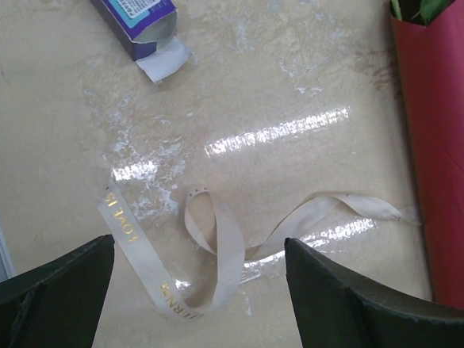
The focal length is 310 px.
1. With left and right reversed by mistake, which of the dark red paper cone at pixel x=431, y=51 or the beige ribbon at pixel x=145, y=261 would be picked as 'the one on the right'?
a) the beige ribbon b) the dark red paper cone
a
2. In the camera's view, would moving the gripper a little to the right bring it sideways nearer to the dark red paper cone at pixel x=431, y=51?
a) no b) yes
b
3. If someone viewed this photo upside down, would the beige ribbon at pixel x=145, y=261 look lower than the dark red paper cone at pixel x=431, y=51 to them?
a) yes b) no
b
